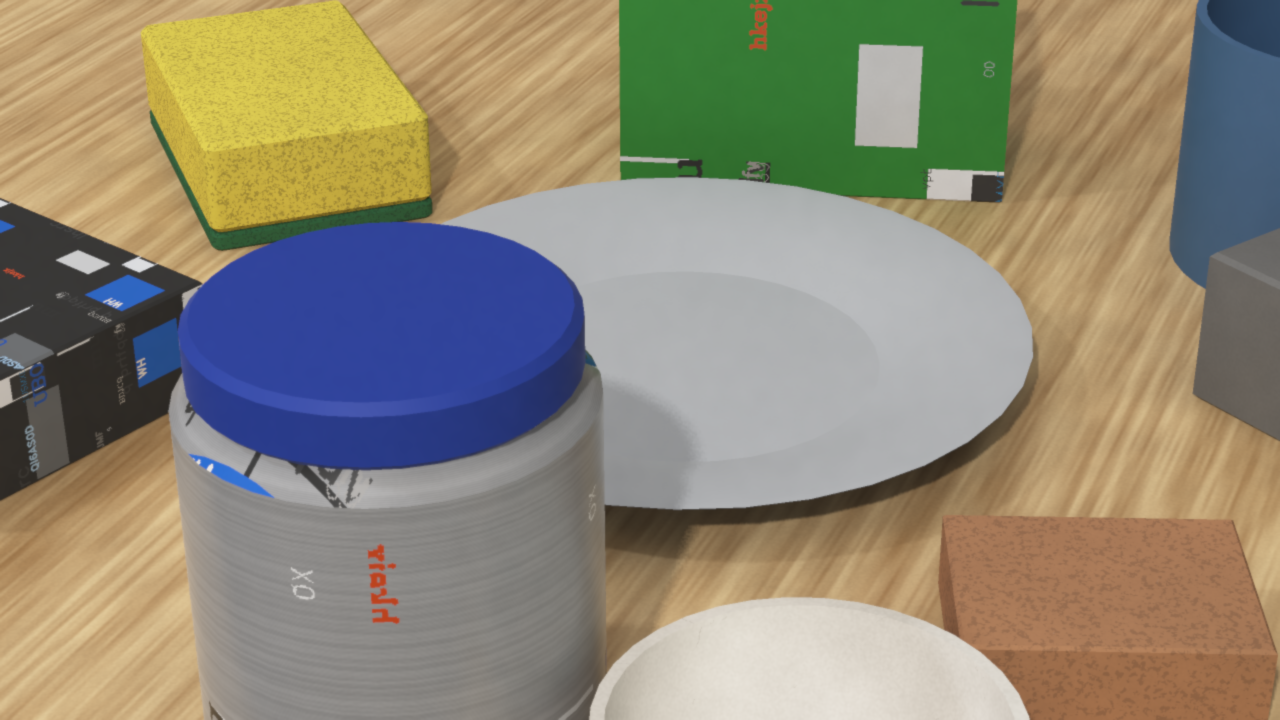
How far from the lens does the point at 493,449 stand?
1.508 ft

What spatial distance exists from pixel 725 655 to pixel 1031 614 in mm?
74

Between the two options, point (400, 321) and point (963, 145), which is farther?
point (963, 145)

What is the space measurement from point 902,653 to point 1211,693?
0.075 meters

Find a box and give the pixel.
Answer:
(1111,615)

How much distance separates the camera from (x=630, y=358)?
0.678m

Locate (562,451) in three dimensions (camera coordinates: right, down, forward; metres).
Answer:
(-0.015, 0.018, 0.468)

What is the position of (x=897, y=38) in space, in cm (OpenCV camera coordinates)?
(8.1, -10.1, 75.2)

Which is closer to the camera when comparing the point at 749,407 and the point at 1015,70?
the point at 749,407

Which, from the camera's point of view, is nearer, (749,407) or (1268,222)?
(749,407)

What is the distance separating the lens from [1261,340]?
0.637 m

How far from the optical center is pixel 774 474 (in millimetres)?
608

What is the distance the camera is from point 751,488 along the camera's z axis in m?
0.598

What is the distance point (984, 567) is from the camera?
555 millimetres

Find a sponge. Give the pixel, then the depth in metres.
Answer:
[285, 123], 0.744 metres

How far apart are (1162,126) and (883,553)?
11.50 inches

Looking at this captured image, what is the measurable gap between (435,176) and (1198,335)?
257 millimetres

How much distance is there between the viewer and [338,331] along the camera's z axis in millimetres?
470

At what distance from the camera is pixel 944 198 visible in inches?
30.58
